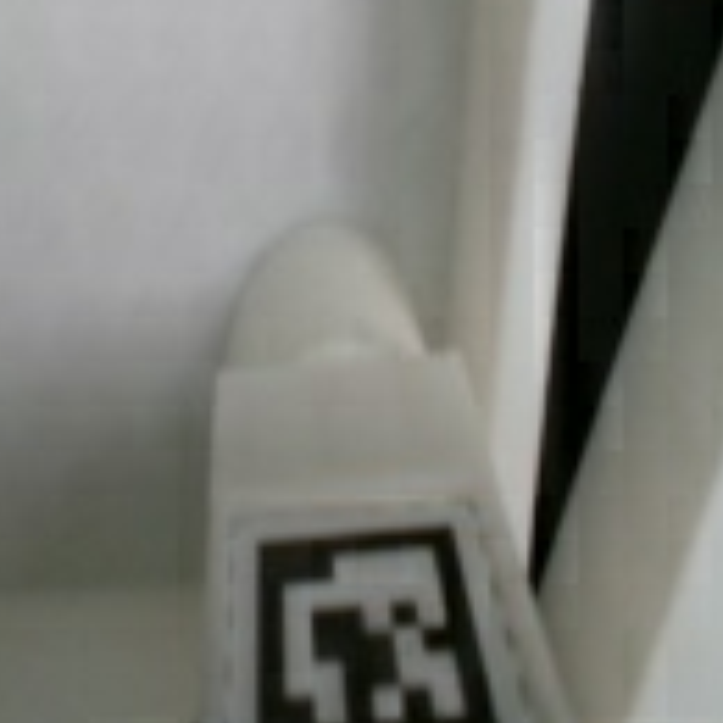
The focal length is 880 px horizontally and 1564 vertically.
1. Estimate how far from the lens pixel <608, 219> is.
~14.4 centimeters
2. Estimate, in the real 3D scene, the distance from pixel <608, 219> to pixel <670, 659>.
~4.0 centimeters
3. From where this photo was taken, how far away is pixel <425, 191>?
~13.5 centimeters
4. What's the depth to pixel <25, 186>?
~12.6 centimeters
